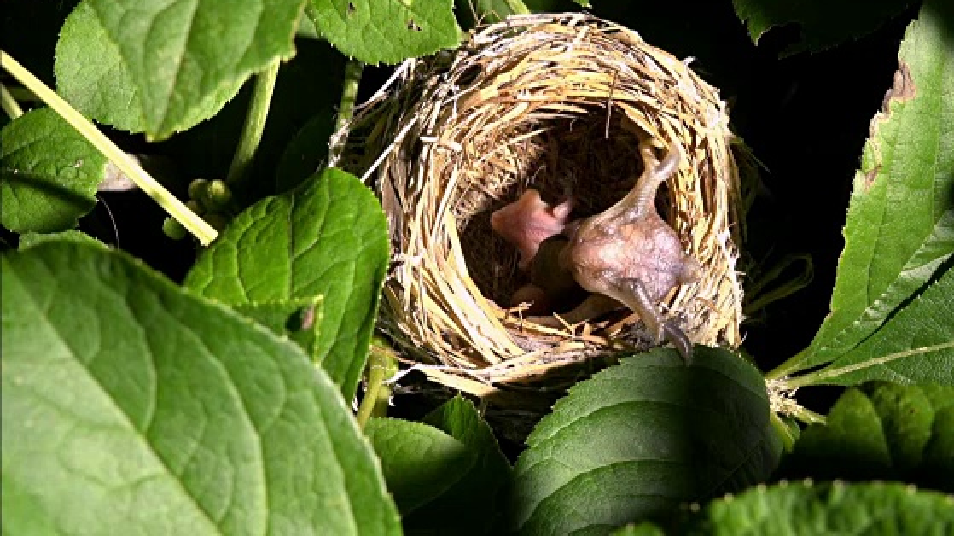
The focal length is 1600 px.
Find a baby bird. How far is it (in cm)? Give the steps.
Pixel: (634, 251)
Endpoints: (642, 142), (656, 342)
Apparent size = √((656 - 642)² + (342 - 142)²) = 200 px
True size ≈ 4.8 cm
Depth = focal length × true size / apparent size = 1600 × 4.8 / 200 = 38.4 cm
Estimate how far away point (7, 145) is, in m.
0.33
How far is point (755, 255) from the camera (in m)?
0.38
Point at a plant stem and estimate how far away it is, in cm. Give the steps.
Pixel: (253, 123)
Endpoints: (234, 185), (275, 60)
Apparent size = √((275 - 234)² + (185 - 60)²) = 132 px
True size ≈ 2.8 cm
Depth = focal length × true size / apparent size = 1600 × 2.8 / 132 = 33.9 cm
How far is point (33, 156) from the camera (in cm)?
32.2
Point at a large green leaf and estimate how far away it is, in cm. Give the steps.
Pixel: (308, 265)
Endpoints: (246, 209), (372, 323)
Apparent size = √((372 - 246)² + (323 - 209)²) = 170 px
True size ≈ 3.0 cm
Depth = focal length × true size / apparent size = 1600 × 3.0 / 170 = 28.2 cm
